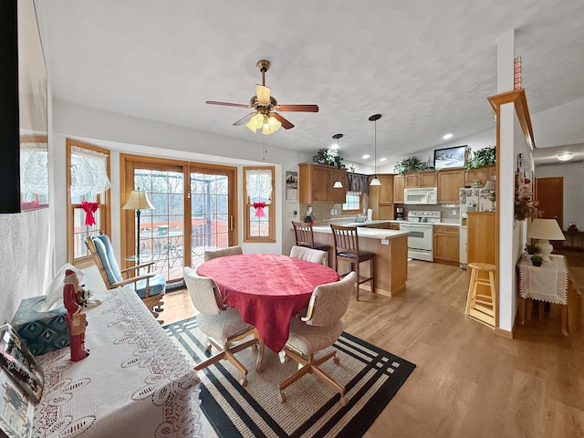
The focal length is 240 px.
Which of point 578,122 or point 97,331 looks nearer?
point 97,331

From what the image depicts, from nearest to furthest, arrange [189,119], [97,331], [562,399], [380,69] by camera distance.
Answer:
1. [97,331]
2. [562,399]
3. [380,69]
4. [189,119]

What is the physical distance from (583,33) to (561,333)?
2978 millimetres

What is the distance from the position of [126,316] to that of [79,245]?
232 cm

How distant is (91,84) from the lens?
221 cm

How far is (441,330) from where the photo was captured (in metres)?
2.54

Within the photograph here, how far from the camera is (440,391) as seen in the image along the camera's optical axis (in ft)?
5.66

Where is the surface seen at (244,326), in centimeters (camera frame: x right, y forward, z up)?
(-36, 180, -80)

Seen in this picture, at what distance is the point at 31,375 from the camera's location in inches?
27.3

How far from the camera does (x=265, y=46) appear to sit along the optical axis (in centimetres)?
201

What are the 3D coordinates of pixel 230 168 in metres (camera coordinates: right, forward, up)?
(-1.10, 4.32, 0.91)

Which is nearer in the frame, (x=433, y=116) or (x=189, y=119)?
(x=189, y=119)

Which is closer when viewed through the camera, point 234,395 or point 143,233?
point 234,395

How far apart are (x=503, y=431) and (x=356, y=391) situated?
0.84 m

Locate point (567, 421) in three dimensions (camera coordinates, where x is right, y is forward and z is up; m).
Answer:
(1.69, 1.49, -1.24)

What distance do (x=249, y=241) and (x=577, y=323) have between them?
4.30 metres

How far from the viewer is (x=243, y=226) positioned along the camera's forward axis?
176 inches

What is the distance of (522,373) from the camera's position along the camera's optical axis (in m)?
1.89

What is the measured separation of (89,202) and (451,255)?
6.29 metres

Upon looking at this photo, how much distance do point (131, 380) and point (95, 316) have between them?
0.61 meters

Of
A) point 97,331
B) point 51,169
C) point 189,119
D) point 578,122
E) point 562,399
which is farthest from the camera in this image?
point 578,122

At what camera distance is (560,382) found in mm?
1790

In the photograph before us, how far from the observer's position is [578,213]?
605cm
